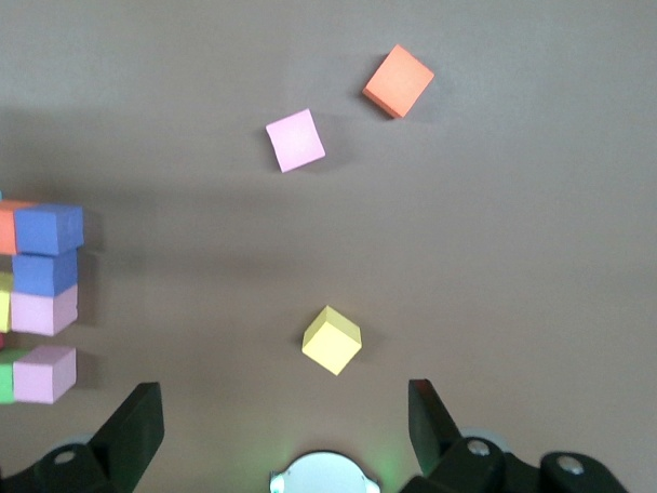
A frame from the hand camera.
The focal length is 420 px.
Query: How do I reposition the tool tip sideways and up or down so it's aimed at the orange block near (401, 79) (centimeters)? Just the number. Count left and up as positive.
Result: [-11.9, 20.6]
Query: Forward gap along the gripper's axis between gripper tips and the yellow block near (331, 344) (centimeters)? Just the number.
Result: 41.6
Query: the pink block near (293, 135) less than 30 centimetres from the end effector fingertips
Result: No
